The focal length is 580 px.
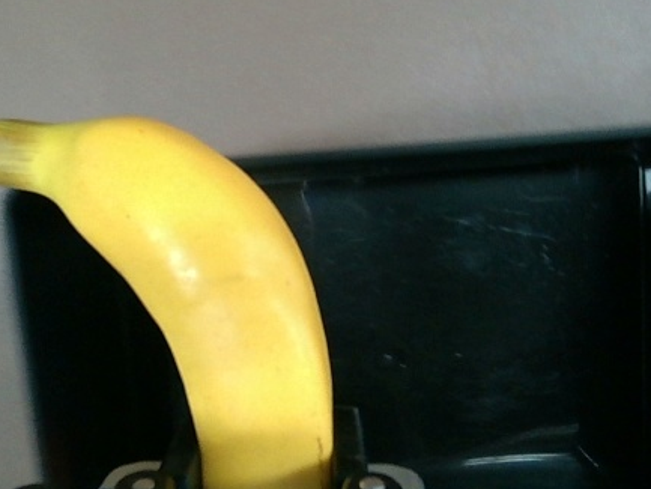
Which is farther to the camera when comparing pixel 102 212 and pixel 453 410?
pixel 453 410

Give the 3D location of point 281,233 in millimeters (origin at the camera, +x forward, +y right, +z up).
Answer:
(137, -10, 2)

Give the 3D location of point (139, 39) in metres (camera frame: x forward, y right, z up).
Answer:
(0.315, -0.102, 0.112)

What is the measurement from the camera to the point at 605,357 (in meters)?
0.339

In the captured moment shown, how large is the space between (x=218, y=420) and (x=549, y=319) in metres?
0.255

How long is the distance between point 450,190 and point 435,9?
0.098m

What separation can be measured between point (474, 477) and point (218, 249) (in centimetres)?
28.0

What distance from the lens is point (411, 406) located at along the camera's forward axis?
0.340 metres

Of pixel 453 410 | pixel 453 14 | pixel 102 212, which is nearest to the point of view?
pixel 102 212

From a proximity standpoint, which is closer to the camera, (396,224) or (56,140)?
(56,140)

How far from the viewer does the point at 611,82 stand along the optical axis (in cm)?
32.2

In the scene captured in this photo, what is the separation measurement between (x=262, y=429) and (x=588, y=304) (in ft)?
0.860

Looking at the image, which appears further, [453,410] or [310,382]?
[453,410]

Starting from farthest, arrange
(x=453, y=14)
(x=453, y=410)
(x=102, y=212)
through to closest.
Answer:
(x=453, y=410), (x=453, y=14), (x=102, y=212)

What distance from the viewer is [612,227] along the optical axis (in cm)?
32.9

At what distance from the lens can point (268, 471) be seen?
13.1cm

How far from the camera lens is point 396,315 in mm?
333

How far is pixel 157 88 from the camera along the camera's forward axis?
0.319 metres

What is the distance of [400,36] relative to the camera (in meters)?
0.317

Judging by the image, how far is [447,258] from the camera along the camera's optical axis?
33.0cm

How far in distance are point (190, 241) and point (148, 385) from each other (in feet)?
0.763

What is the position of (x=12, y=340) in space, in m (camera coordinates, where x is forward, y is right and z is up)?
(0.335, -0.183, -0.056)

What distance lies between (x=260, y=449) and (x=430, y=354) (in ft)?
0.722
